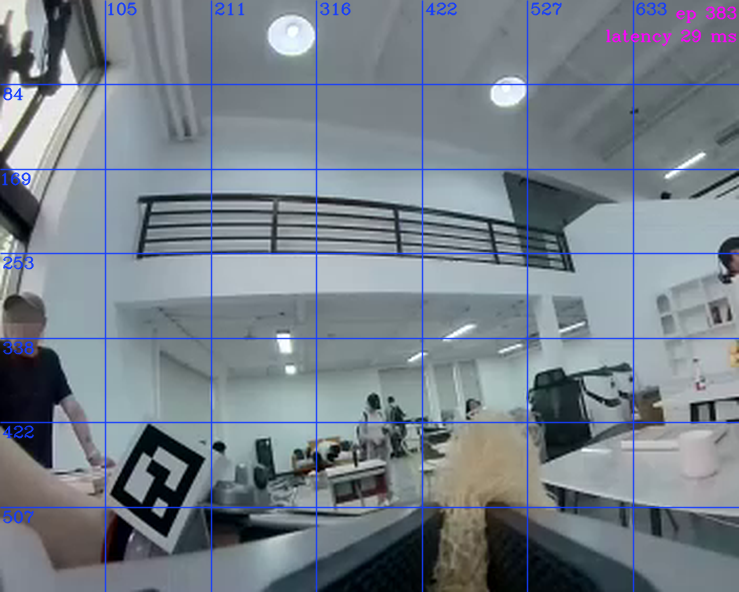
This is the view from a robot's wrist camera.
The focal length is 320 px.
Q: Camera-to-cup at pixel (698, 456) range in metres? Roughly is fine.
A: Approximately 0.3 m.
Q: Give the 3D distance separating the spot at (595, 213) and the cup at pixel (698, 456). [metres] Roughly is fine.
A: Approximately 4.6 m.
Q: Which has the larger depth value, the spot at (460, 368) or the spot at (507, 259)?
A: The spot at (460, 368).
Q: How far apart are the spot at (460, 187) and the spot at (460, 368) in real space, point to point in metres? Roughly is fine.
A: Approximately 3.0 m.
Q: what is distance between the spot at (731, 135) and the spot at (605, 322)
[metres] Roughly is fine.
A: Approximately 4.4 m.
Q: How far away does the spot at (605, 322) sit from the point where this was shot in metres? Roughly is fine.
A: Approximately 3.4 m.
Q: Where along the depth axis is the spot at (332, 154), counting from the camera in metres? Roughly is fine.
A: Approximately 4.1 m.
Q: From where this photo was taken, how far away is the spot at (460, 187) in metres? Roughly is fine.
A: Approximately 4.4 m.
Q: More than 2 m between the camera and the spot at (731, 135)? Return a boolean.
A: True
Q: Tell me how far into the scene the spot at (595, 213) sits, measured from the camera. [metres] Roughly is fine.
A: Approximately 3.8 m.
